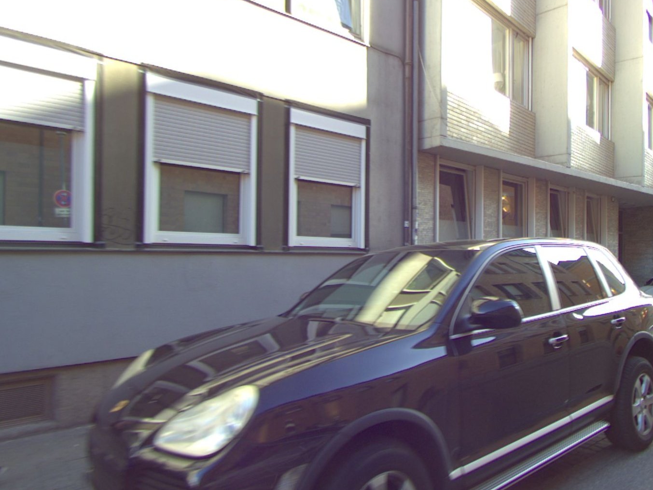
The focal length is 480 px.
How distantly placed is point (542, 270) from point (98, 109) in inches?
160

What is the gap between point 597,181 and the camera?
9.75 meters

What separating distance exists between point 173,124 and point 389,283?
3010 mm

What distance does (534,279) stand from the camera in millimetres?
3266

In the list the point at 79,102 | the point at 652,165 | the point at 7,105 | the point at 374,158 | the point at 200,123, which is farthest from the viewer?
the point at 652,165

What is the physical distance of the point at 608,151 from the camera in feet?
35.4

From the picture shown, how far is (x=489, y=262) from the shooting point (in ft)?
9.60

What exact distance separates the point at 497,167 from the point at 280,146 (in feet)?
14.6

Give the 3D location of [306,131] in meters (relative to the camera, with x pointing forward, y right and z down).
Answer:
(5.88, -0.23, -1.33)

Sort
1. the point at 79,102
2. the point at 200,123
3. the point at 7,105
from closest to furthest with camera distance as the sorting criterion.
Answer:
the point at 7,105
the point at 79,102
the point at 200,123

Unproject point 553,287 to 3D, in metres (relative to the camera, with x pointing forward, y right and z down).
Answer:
(3.17, 1.57, 0.28)

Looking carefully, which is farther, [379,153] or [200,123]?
[379,153]

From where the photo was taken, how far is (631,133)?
35.9 ft

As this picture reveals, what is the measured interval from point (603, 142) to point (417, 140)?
6334 mm

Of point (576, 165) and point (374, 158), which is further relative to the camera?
point (576, 165)

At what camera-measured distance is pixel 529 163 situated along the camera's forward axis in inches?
320

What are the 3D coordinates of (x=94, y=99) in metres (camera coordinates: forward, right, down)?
(4.58, -2.08, -1.27)

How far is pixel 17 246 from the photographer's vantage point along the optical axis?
4.24m

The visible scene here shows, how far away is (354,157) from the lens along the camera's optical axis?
6.31 metres

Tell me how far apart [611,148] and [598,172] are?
2139 mm

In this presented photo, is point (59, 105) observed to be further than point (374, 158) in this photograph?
No

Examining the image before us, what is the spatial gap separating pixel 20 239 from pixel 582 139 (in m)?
9.77

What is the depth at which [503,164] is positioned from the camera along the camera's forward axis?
8.19 meters
